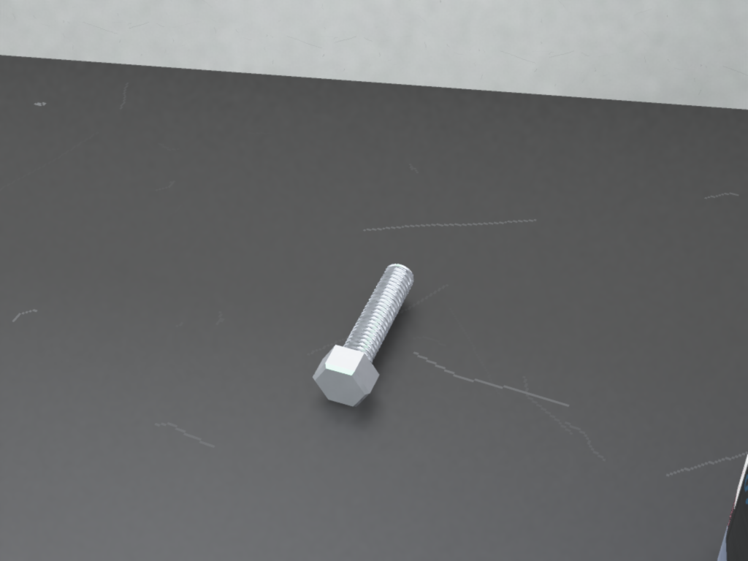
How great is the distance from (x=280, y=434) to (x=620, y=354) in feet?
0.28

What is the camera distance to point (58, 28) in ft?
1.29

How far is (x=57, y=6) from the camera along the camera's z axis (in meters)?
0.39

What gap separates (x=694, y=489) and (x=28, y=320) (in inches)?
6.57

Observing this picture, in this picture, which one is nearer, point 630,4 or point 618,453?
point 618,453

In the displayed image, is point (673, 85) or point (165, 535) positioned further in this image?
point (673, 85)

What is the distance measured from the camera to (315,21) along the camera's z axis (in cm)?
37.7

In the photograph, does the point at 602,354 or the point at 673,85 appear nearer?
the point at 602,354

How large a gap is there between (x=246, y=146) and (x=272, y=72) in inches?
1.45

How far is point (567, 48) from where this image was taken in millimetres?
370

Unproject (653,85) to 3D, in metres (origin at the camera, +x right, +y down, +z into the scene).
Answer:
(0.083, -0.058, 0.374)

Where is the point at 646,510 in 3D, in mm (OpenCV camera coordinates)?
(59, 50, 271)

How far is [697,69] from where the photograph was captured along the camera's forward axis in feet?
1.21

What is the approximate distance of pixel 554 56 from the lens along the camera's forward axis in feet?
1.22

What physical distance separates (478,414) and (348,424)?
0.03 meters

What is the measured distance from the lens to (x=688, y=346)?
12.04 inches

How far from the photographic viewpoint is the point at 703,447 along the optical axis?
0.28 metres

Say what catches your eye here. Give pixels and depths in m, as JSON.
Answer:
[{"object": "bolt", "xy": [355, 359], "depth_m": 0.288}]
